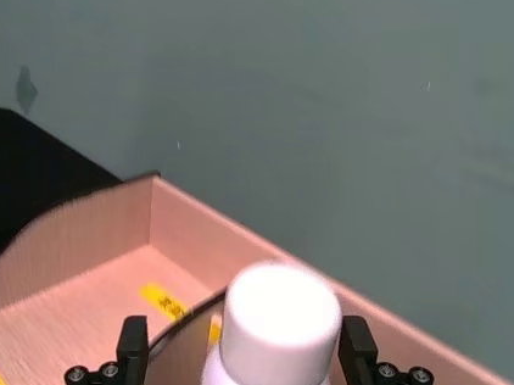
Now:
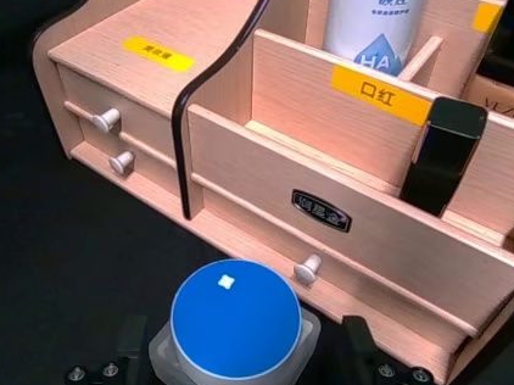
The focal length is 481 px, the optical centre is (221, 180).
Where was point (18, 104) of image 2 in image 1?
out of view
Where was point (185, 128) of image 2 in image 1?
out of view
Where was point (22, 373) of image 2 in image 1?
out of view
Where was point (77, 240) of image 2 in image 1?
out of view
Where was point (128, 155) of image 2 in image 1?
out of view
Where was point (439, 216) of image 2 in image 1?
out of view
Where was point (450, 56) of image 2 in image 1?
out of view
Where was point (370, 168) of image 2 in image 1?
out of view
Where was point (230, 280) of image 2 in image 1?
out of view
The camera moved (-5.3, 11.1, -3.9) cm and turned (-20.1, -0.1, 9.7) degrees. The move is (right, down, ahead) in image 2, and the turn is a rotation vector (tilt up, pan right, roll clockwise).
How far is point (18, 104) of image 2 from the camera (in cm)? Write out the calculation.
Match in image 1: out of view, so can't triangulate
Depth by eye ≈ 38.6 cm
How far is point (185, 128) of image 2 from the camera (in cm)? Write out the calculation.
Match in image 1: out of view, so can't triangulate
Depth by eye ≈ 24.4 cm
